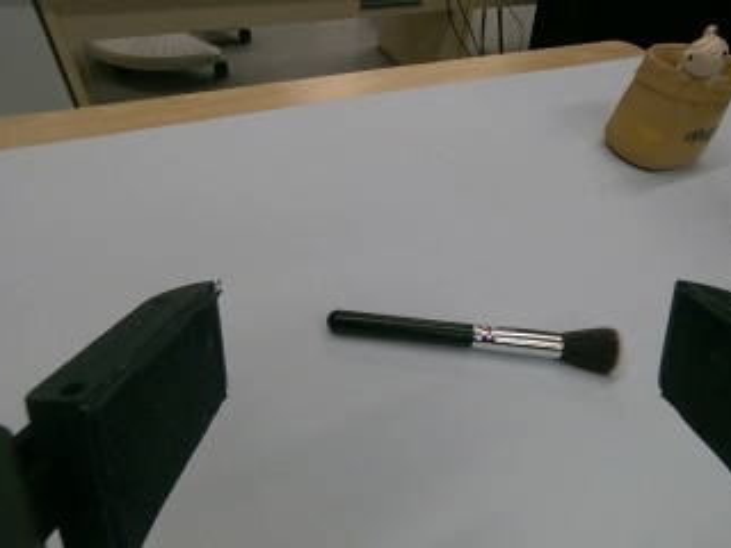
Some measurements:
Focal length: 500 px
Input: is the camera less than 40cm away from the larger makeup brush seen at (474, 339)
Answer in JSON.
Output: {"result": true}
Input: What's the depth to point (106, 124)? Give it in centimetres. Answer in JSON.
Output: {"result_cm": 42.6}
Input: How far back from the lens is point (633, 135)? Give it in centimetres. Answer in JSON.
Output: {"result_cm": 37.9}
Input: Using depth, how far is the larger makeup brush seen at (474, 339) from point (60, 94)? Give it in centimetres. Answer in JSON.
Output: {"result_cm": 136.8}
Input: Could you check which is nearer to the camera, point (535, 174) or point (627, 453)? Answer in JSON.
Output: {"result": "point (627, 453)"}
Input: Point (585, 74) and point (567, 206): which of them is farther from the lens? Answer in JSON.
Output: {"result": "point (585, 74)"}
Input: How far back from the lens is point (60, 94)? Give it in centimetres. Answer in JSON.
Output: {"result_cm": 124.6}
